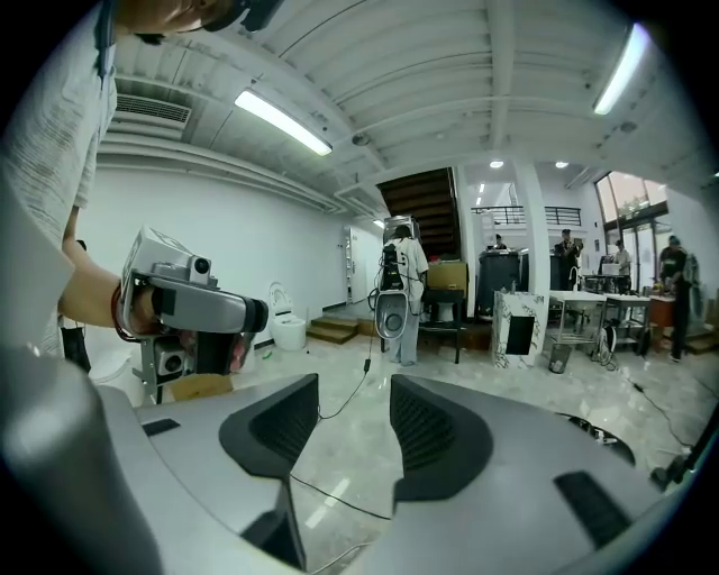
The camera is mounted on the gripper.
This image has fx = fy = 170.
How far does the camera sit from point column 327, row 277? Answer: 3.73 metres.
How much distance separates the camera from point column 345, row 304? Answer: 4.35 metres.
How far from the camera would you say point column 410, row 326 is? Answer: 1.79 metres.
